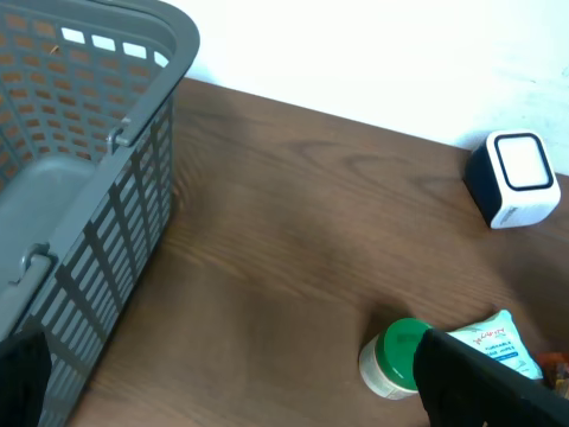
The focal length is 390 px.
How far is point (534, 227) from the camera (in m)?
0.561
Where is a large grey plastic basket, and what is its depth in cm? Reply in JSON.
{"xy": [8, 90], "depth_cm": 45.4}
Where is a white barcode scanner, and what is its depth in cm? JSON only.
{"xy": [509, 178], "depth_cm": 52.1}
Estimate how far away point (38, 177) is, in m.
0.544
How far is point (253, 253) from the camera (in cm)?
52.3
